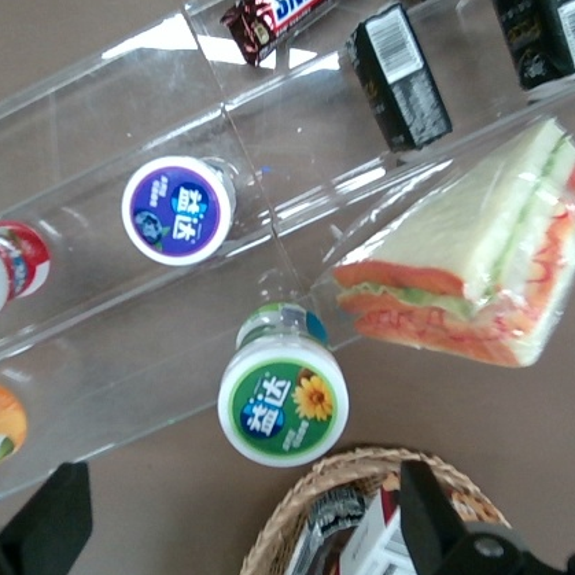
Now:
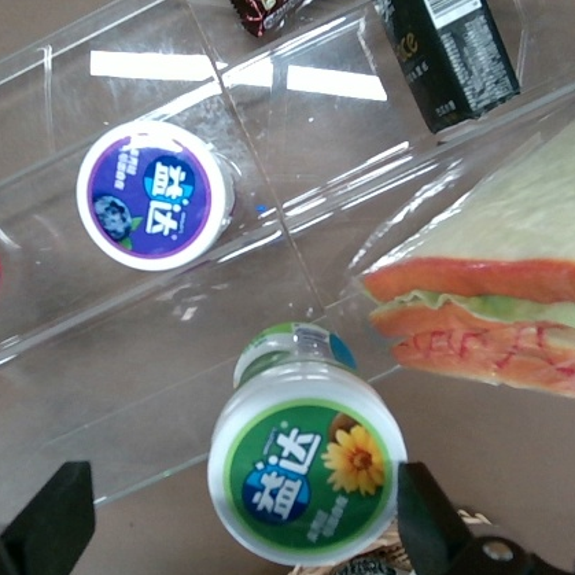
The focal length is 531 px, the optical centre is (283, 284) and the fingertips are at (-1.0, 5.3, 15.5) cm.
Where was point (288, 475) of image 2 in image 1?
[270, 407]
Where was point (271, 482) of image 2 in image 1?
[258, 411]
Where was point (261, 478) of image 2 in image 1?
[252, 408]
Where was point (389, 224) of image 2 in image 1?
[356, 226]
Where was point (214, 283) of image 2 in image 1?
[222, 272]
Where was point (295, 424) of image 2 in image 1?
[274, 374]
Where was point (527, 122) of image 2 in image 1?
[462, 151]
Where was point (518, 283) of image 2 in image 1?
[421, 282]
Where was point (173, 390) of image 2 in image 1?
[191, 352]
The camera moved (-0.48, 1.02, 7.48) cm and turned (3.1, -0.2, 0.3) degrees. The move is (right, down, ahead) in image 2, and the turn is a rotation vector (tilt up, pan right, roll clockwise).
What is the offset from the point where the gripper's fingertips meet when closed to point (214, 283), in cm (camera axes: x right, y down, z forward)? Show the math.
Match in image 1: (222, 272)
Lens distortion: small
Without the rotation = (222, 272) rotated by (-3.1, 0.2, -0.3) degrees = (224, 301)
Shift in y = 301 − 283 = 18 px
Pixels from centre = 301 − 284 = 17 px
Depth = (focal length × move down − pixels from centre × move ahead) ÷ shift = (531 × 1.02 − 17 × 7.48) ÷ 18 = (541.62 − 127.16) ÷ 18 = 414.46 ÷ 18 = 23.0 cm
Right of the camera = (x − centre x) × depth ÷ focal length = (214 − 283) × 23.0 ÷ 531 = -3.0 cm
Down from the camera = (y − centre y) × depth ÷ focal length = (283 − 284) × 23.0 ÷ 531 = 0.0 cm
From the fingertips = (right, down, depth) − fingertips = (-3.0, 0.0, 23.0) − (-1.0, 5.3, 15.5) = (-2.0, -5.3, 7.5) cm
If I closed now, would that point be between the fingertips? no
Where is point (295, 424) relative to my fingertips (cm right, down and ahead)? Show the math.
Match in image 1: (274, 374)
Lens distortion: small, but the shift is too small to rely on once the turn is undone
Estimated depth ≈ 14.1 cm
Right of the camera = (x − centre x) × depth ÷ focal length = (295 − 283) × 14.1 ÷ 531 = 0.3 cm
Down from the camera = (y − centre y) × depth ÷ focal length = (424 − 284) × 14.1 ÷ 531 = 3.7 cm
From the fingertips = (right, down, depth) − fingertips = (0.3, 3.7, 14.1) − (-1.0, 5.3, 15.5) = (1.3, -1.6, -1.4) cm
If I closed now, would that point be between the fingertips? maybe
